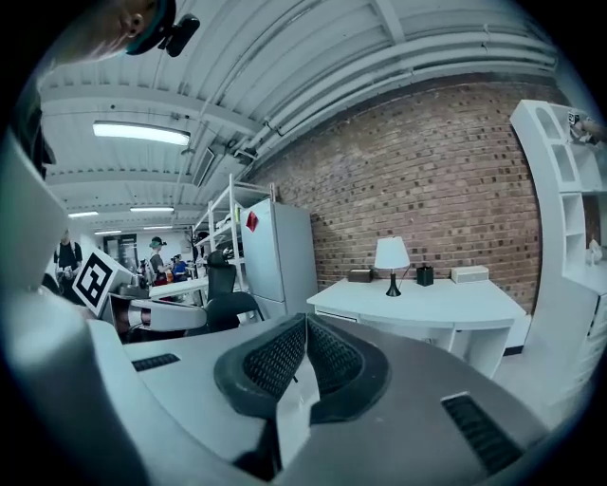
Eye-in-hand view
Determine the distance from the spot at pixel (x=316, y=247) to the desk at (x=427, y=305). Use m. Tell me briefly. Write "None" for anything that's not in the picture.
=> Roughly 1.18 meters.
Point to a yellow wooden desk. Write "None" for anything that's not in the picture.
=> None
